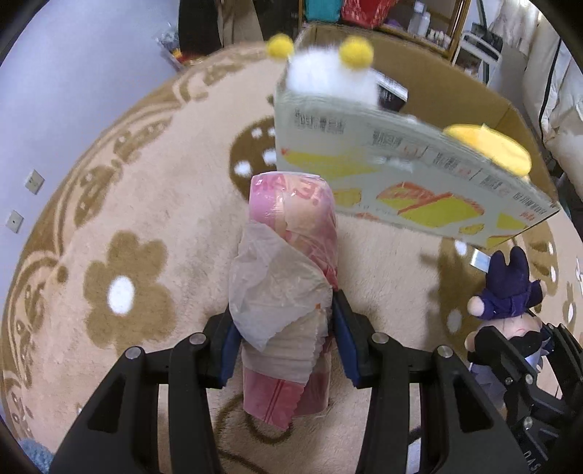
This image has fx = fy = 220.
the point at [289, 294] → the pink roll at [289, 276] length: 0.8 cm
measured distance the point at [245, 287] to the point at [277, 252]: 2.1 cm
distance between the point at [378, 128] and the point at [284, 268]: 8.0 cm
the pink roll at [289, 276] depth estimate: 9.6 cm
the point at [289, 294] distance from lens: 9.2 cm
far object the point at [277, 252] vs the point at [129, 197]: The point at [129, 197]
